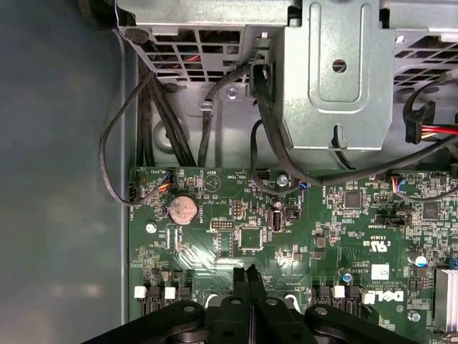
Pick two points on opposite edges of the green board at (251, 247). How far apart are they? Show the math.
True size ≈ 23.3 cm
Opposite edges: (130, 237), (445, 263)
Apparent size = √((445 − 130)² + (263 − 237)²) = 316 px
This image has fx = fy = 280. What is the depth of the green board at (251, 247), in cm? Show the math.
Distance from the camera = focal length × true size / apparent size = 280 × 23.3 / 316 = 20.6 cm
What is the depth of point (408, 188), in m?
0.206
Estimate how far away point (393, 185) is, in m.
0.187
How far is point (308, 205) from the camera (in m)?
0.206
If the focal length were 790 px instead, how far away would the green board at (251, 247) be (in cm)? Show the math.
Distance from the camera = focal length × true size / apparent size = 790 × 23.3 / 316 = 58.2 cm
